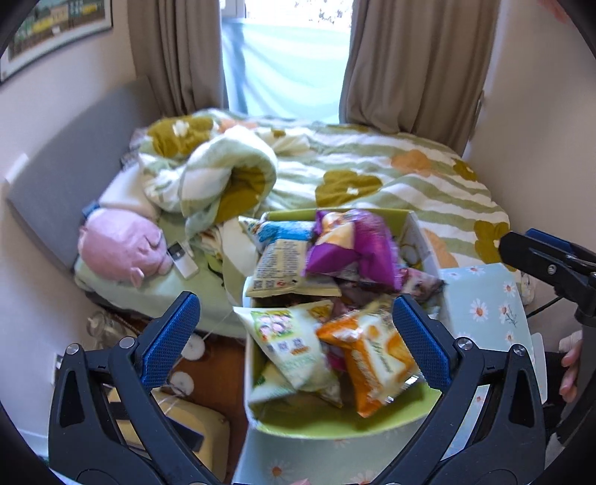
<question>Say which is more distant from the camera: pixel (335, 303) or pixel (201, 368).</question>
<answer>Pixel (201, 368)</answer>
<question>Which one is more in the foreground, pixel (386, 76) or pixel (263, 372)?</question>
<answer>Pixel (263, 372)</answer>
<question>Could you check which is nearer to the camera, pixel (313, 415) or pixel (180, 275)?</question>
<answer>Pixel (313, 415)</answer>
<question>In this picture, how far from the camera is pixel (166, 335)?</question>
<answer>0.075 m</answer>
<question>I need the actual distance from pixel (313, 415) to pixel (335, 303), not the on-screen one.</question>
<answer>0.161 m</answer>
